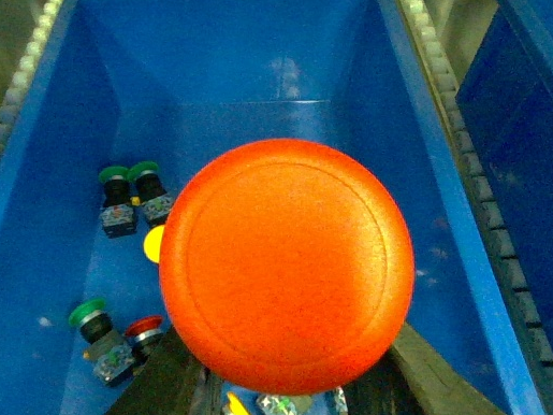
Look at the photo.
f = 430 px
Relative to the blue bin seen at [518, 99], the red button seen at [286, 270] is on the left in the image.
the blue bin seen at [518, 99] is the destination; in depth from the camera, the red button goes farther
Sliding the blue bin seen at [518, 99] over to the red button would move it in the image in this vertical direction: down.
